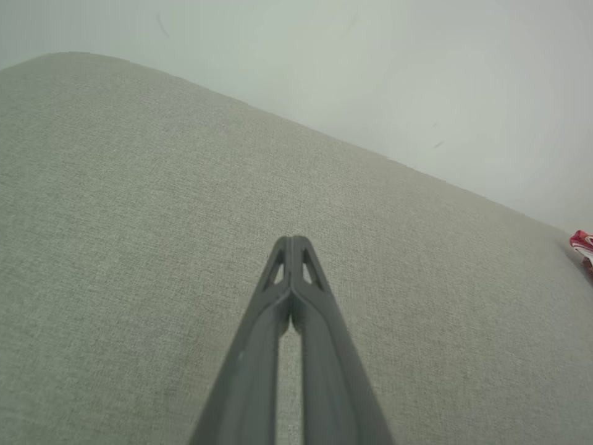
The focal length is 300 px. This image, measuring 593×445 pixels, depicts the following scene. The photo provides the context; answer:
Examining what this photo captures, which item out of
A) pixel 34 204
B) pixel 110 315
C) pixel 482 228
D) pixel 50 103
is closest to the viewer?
pixel 110 315

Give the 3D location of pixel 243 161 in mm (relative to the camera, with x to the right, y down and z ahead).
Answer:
(-54, -61, 296)

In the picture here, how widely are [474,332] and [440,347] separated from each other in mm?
45

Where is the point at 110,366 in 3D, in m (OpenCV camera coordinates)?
(-0.098, 0.076, 0.154)

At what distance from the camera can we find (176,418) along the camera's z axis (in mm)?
152

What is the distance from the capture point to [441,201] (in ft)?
1.319

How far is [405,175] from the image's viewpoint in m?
0.423

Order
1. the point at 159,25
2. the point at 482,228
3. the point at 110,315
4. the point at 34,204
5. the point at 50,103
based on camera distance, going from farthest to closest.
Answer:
1. the point at 159,25
2. the point at 482,228
3. the point at 50,103
4. the point at 34,204
5. the point at 110,315

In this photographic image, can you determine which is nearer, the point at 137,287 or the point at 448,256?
the point at 137,287

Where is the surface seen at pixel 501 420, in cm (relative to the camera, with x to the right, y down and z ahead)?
(14.5, 14.1, 21.5)

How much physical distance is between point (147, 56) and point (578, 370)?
72.8 cm

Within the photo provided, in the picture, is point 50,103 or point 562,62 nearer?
point 50,103

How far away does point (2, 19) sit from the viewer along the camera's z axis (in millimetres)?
477

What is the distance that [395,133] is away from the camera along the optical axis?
600 mm

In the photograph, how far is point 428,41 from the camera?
490 millimetres

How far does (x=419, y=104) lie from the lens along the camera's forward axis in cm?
55.9

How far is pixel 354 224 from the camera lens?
0.946 ft

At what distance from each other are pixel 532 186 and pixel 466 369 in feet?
2.027

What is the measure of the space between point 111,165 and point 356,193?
0.233 metres

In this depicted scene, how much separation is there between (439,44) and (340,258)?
453 millimetres

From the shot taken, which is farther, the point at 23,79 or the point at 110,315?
the point at 23,79

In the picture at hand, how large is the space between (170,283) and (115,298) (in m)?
0.032

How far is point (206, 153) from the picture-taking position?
0.936 ft
